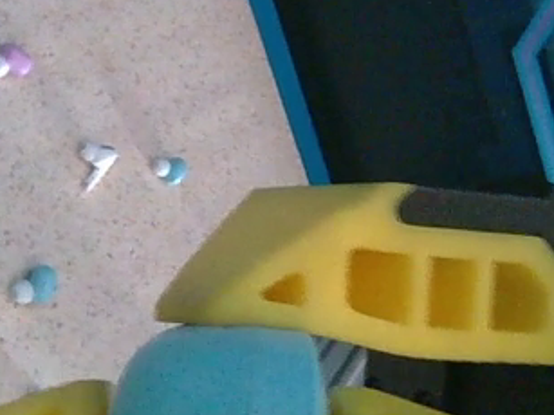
- Say the depth of the surface at column 154, row 368.
A: 4 centimeters
B: 2 centimeters
C: 8 centimeters
D: 16 centimeters
- C: 8 centimeters
- Say the depth of the surface at column 504, row 110.
A: 35 centimeters
B: 125 centimeters
C: 66 centimeters
- C: 66 centimeters
- Say the depth of the surface at column 322, row 267.
A: 10 centimeters
B: 6 centimeters
C: 18 centimeters
D: 31 centimeters
- A: 10 centimeters
- Say the depth of the surface at column 228, row 365.
A: 8 centimeters
B: 5 centimeters
- A: 8 centimeters
- Say the depth of the surface at column 103, row 56.
A: 46 centimeters
B: 111 centimeters
C: 71 centimeters
D: 171 centimeters
- A: 46 centimeters
